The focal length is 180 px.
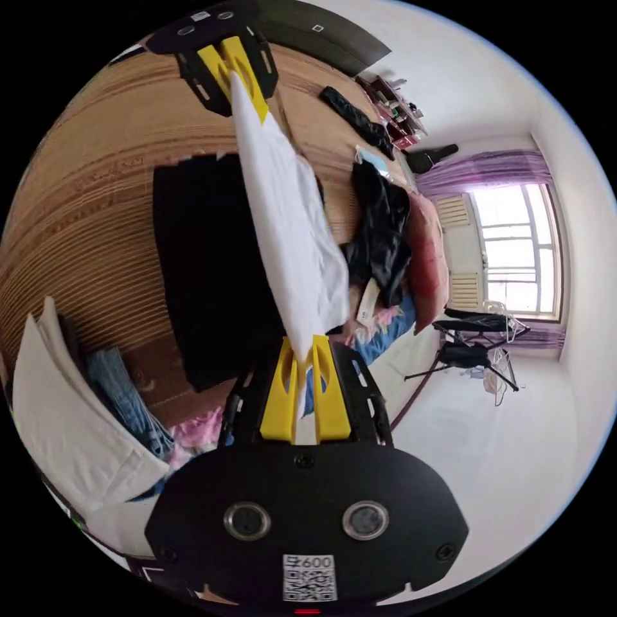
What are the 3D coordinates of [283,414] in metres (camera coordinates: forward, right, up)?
(0.065, -0.009, -0.038)

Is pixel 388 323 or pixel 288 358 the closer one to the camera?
pixel 288 358

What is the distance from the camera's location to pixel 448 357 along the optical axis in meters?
1.157

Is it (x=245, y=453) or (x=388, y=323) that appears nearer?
(x=245, y=453)

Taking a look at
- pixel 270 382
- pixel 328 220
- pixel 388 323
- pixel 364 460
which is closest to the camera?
pixel 364 460

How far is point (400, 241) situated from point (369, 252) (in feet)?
0.427

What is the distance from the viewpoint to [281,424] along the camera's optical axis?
2.41 inches

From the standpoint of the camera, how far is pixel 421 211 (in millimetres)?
427

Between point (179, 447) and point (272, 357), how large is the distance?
0.815ft

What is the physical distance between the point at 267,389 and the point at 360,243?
353mm

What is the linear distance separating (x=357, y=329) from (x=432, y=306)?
1.148 feet

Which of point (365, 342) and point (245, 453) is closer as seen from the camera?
point (245, 453)

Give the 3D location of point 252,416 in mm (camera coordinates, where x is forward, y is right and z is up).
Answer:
(63, -20, -39)

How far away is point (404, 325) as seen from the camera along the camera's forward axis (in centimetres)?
51.7

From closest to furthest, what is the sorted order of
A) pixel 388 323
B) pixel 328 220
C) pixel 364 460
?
pixel 364 460
pixel 328 220
pixel 388 323

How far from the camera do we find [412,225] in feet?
1.449

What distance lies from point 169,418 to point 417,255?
0.686 metres

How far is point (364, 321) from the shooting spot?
1.297 ft

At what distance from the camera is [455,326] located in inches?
49.25

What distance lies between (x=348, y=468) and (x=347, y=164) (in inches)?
21.48

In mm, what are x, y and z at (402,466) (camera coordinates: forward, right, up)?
(39, 30, -45)

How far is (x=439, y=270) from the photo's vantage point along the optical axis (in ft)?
1.691

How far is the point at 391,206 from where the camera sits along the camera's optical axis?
375 millimetres
